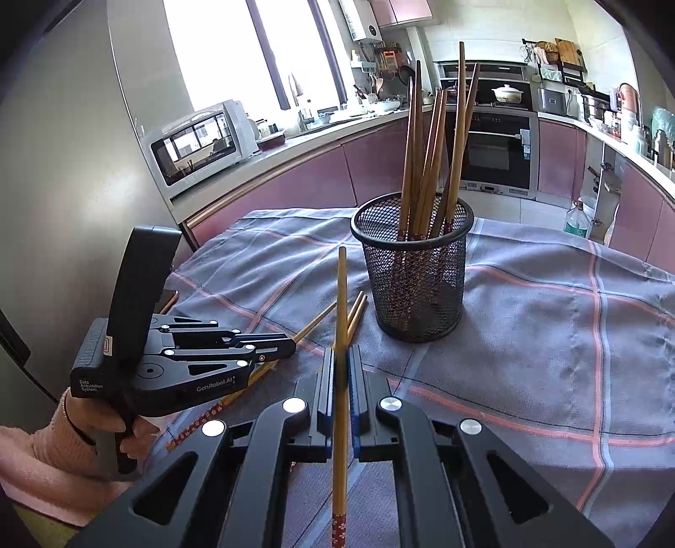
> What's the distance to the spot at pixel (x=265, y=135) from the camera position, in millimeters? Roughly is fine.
Approximately 1201 millimetres.
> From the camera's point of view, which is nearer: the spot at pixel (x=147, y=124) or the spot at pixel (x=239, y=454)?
The spot at pixel (x=239, y=454) is closer.
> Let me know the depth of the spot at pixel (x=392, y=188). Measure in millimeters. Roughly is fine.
It's about 1385 millimetres away.
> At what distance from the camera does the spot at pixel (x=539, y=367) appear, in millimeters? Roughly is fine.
I'd estimate 147 millimetres.
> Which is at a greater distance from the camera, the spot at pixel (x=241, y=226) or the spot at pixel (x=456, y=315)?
The spot at pixel (x=241, y=226) sits farther back.
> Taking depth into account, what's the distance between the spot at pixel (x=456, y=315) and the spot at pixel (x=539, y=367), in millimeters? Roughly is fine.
I get 84 millimetres.
